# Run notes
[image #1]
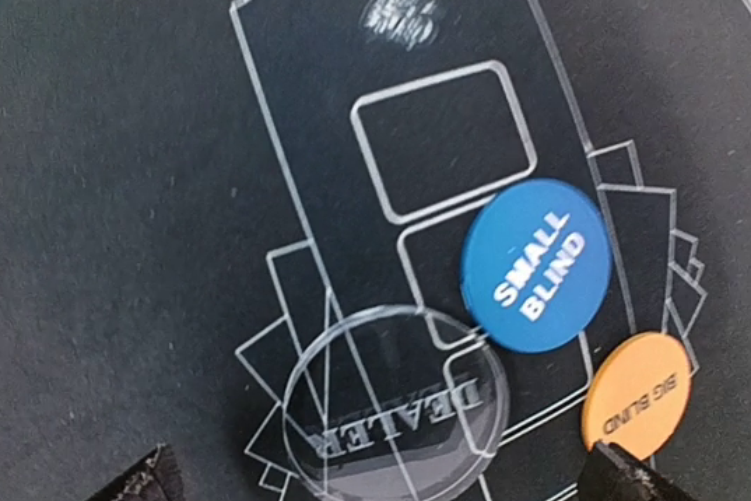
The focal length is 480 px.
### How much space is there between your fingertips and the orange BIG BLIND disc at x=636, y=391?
96mm

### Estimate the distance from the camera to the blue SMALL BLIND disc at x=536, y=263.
126mm

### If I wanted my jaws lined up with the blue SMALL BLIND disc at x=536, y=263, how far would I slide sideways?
42mm to the right

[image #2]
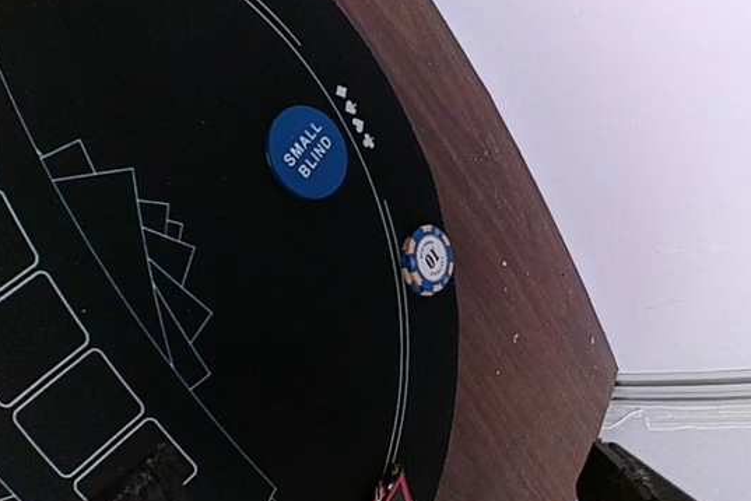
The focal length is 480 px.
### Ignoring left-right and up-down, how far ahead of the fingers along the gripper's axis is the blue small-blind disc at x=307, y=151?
167mm

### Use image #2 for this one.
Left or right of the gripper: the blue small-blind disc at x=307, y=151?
left

